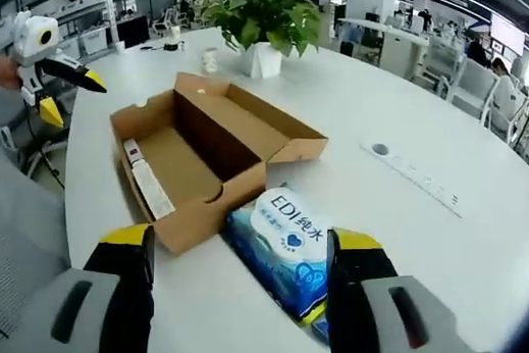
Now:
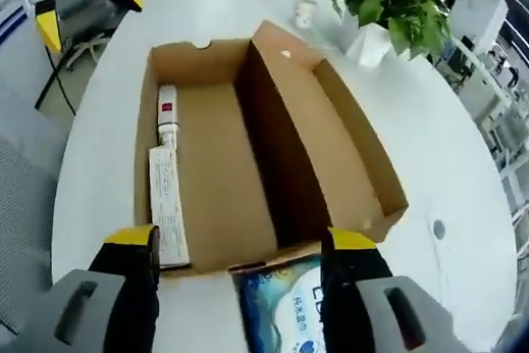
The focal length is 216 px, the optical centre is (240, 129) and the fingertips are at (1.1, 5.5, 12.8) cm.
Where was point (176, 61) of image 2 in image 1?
[129, 121]
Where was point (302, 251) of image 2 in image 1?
[250, 179]
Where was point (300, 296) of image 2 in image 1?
[264, 208]
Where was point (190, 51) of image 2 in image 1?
[136, 111]
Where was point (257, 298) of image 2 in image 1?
[237, 227]
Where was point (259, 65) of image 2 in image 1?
[187, 104]
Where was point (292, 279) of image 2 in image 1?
[254, 203]
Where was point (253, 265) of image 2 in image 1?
[216, 197]
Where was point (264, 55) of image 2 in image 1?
[188, 96]
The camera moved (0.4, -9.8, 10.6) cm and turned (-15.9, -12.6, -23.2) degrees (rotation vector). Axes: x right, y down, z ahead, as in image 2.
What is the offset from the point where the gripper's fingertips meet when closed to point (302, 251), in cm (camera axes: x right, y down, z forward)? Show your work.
Match in image 1: (250, 179)
Lens distortion: too large to triangulate
Estimated depth ≈ 13.9 cm
Right of the camera ≈ 4.7 cm
Down from the camera ≈ 9.2 cm
Offset = (right, down, depth) - fingertips = (4.7, 9.2, 13.9) - (1.1, 5.5, 12.8) = (3.6, 3.7, 1.1) cm
Would closing now pinch that exact spot? no
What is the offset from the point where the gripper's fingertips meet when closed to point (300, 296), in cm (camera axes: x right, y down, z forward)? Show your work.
Match in image 1: (264, 208)
Lens distortion: too large to triangulate
Estimated depth ≈ 13.3 cm
Right of the camera ≈ 4.9 cm
Down from the camera ≈ 13.8 cm
Offset = (right, down, depth) - fingertips = (4.9, 13.8, 13.3) - (1.1, 5.5, 12.8) = (3.8, 8.3, 0.5) cm
Would closing now pinch that exact spot? no
